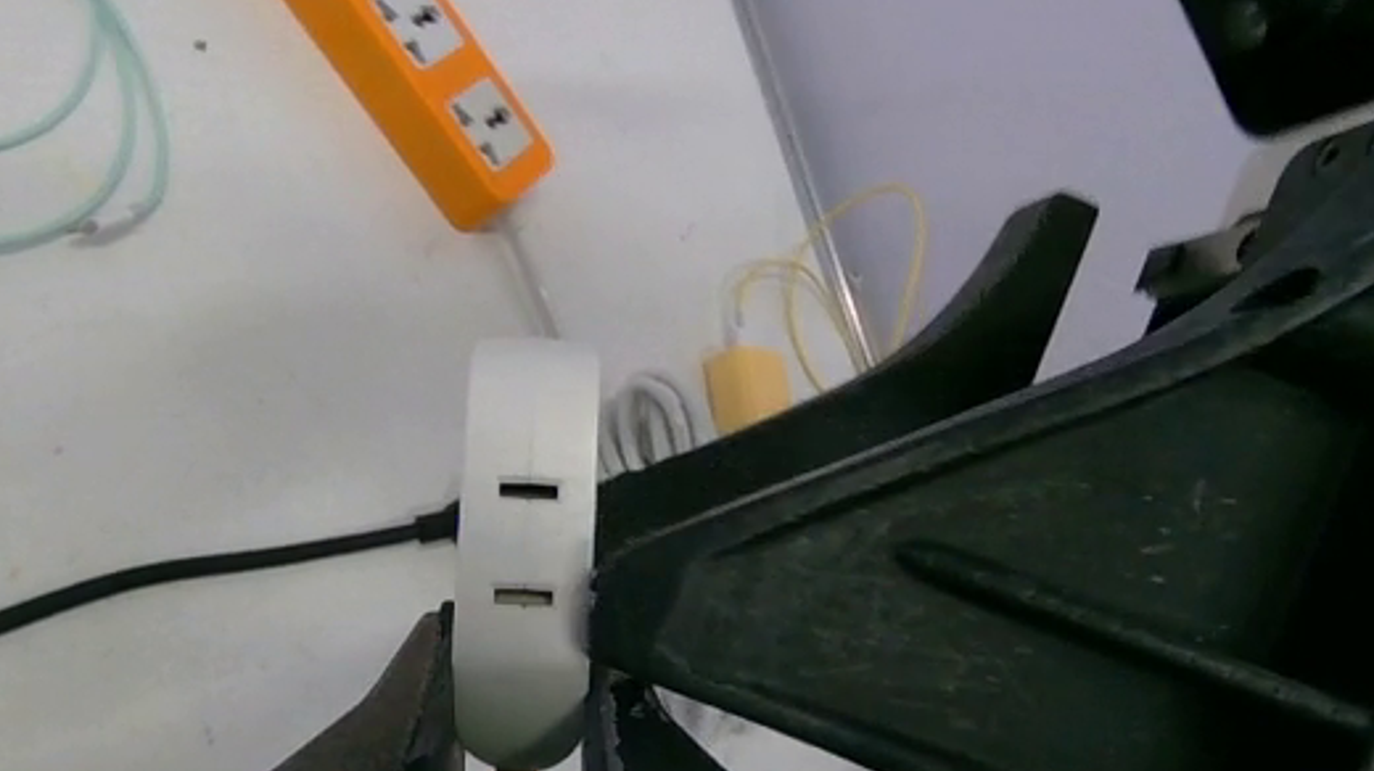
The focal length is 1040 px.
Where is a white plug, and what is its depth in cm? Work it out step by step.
Location: (524, 476)
Edge pixels: (514, 769), (536, 339)
Span in pixels = sqrt((536 - 514)**2 + (769 - 339)**2) = 431 px
Actual span ~ 5.2 cm
Depth = focal length * actual span / span in pixels = 1040 * 5.2 / 431 = 12.5 cm
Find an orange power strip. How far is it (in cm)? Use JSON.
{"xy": [418, 40], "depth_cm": 42.2}
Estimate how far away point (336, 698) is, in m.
0.37
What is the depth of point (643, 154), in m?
0.56
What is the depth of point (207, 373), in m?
0.36
